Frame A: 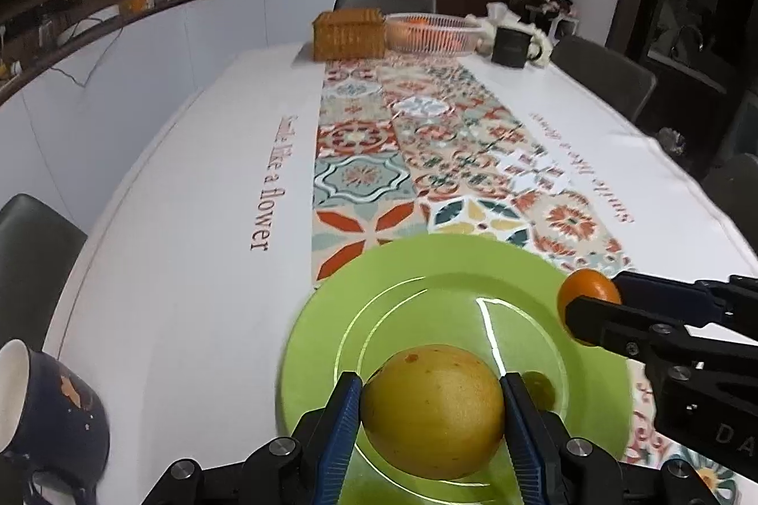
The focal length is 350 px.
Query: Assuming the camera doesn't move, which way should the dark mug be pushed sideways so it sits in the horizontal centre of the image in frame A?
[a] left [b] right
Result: a
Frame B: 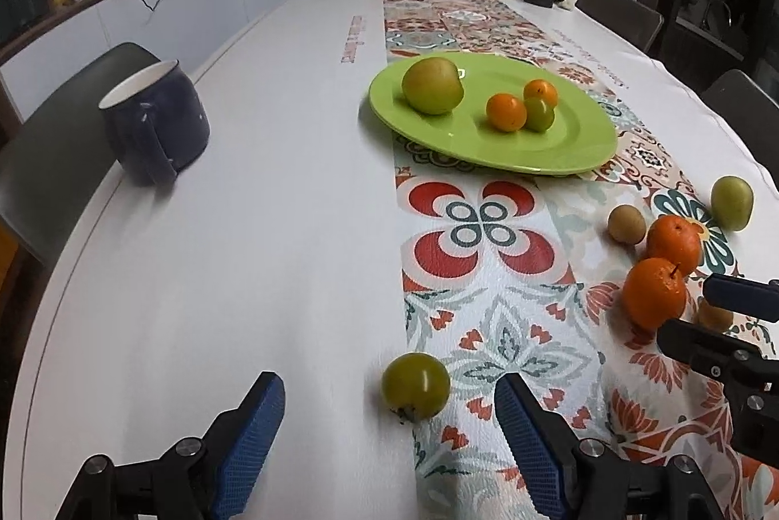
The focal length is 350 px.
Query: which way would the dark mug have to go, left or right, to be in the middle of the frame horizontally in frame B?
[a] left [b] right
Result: b
